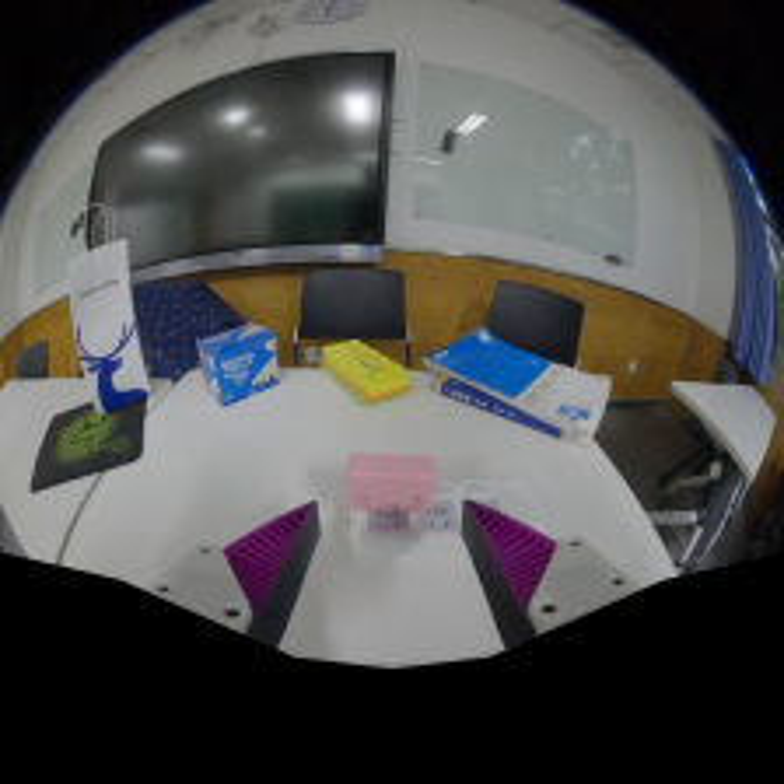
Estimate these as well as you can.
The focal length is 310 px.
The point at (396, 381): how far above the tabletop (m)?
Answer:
0.032 m
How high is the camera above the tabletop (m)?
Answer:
0.246 m
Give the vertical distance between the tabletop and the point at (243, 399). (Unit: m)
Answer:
0.000 m
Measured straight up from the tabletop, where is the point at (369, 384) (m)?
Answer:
0.034 m
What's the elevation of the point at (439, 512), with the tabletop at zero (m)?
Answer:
0.029 m
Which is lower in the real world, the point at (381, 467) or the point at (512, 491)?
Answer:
the point at (512, 491)
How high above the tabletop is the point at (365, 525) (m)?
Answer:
0.029 m
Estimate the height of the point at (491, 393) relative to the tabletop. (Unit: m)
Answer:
0.027 m
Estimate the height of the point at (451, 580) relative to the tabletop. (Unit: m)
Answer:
0.000 m
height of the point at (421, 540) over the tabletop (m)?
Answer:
0.023 m
